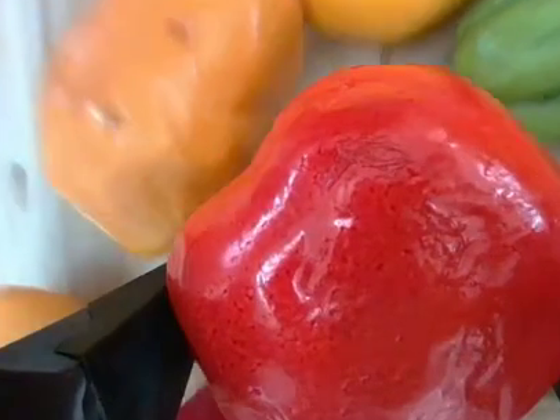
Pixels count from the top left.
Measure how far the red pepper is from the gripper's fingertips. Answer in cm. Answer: 4.3
